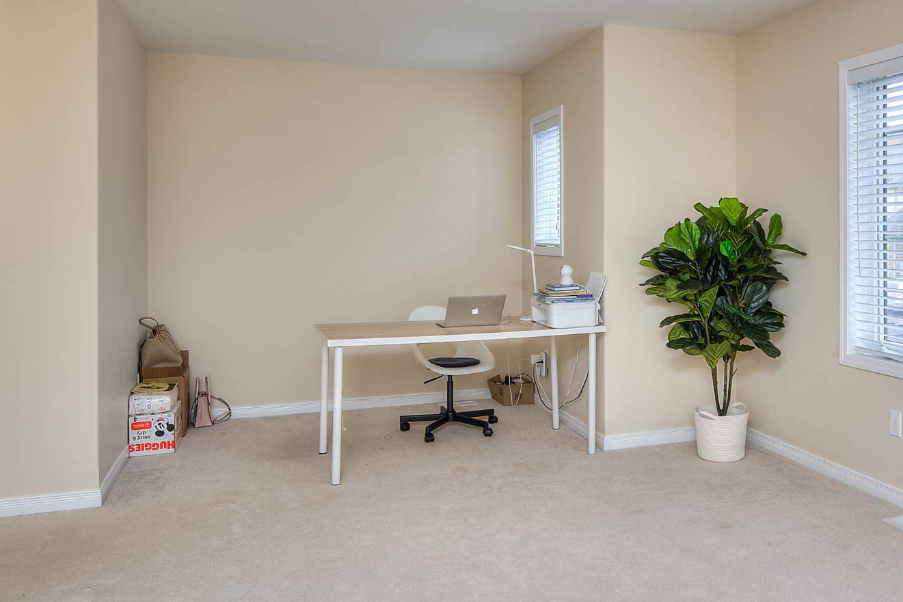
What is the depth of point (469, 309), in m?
4.184
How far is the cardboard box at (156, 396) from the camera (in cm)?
435.2
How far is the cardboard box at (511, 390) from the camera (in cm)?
564.5
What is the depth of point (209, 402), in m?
4.977
